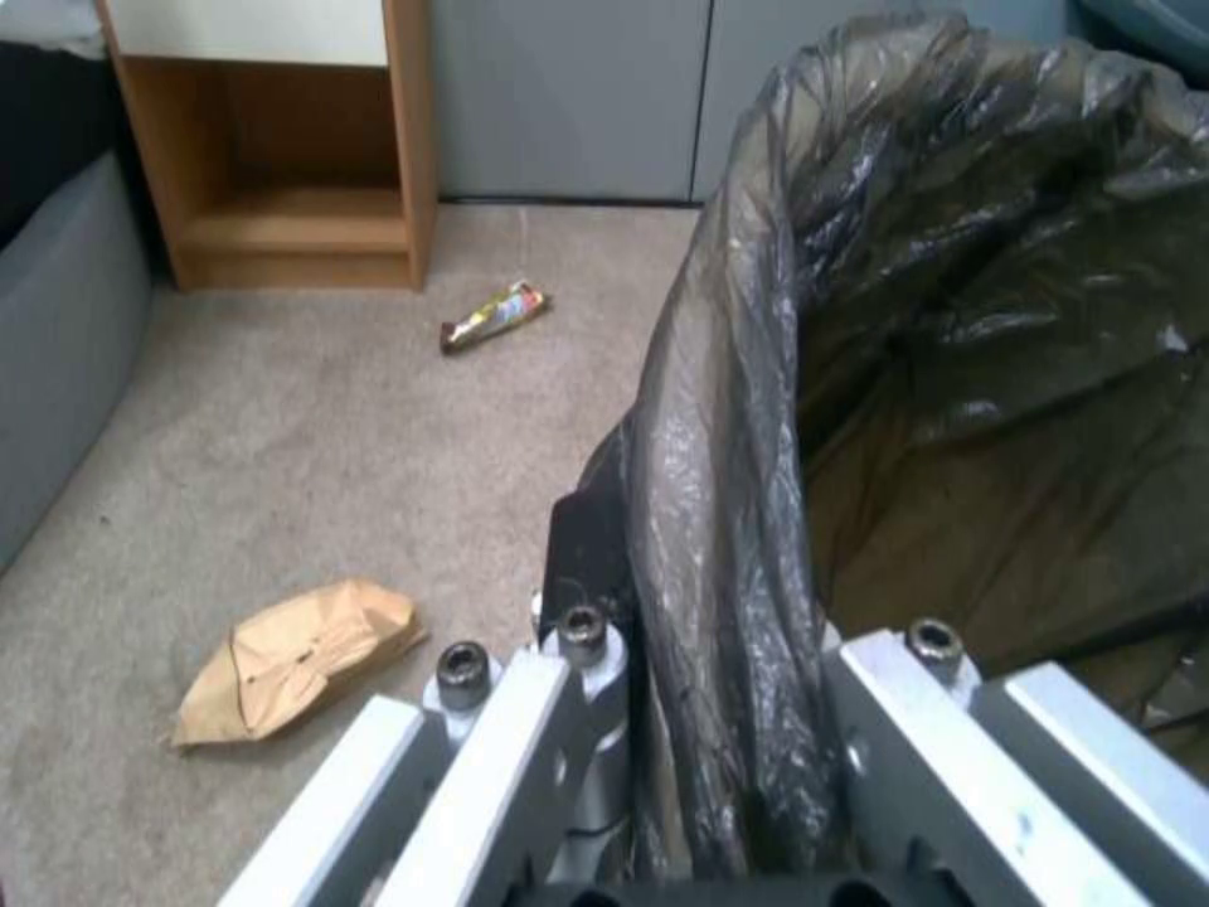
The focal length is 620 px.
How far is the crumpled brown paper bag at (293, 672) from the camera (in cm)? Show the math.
Real span ≈ 9.2 cm
Endpoints: (256, 614), (316, 707)
Span in the image = √((316 - 256)² + (707 - 614)²) = 111 px
Depth = focal length · real span / span in the image = 620 · 9.2 / 111 = 51.4 cm
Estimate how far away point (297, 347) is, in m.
0.89
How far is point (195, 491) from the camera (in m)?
0.69
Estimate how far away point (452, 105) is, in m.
1.17
